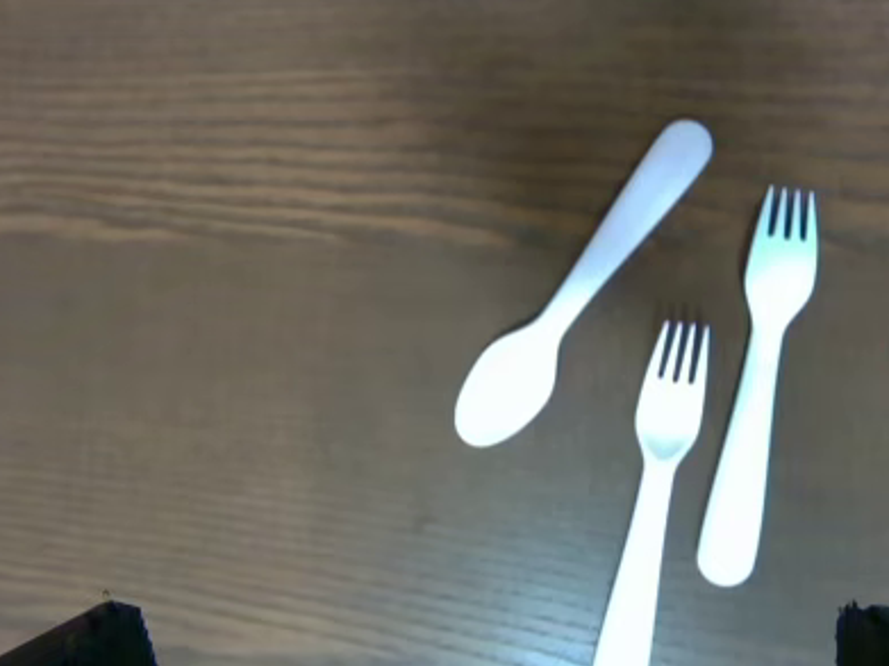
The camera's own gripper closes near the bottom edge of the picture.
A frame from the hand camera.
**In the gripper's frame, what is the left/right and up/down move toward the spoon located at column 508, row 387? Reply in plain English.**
The sideways and vertical offset from the gripper's axis to the spoon located at column 508, row 387 is 0.4 inches to the right and 2.6 inches down.

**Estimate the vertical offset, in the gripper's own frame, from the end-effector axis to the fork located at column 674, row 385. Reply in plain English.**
In the gripper frame, the vertical correction needed to align with the fork located at column 674, row 385 is 2.4 inches down.

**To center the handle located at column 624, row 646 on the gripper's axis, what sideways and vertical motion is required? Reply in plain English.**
2.3 inches to the right and 6.1 inches down, roughly.

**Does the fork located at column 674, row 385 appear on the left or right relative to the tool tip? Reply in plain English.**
Right!

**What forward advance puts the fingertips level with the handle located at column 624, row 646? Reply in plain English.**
Estimated 6.0 inches.

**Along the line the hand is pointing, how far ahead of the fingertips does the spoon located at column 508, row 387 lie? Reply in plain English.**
It's 8.2 inches.

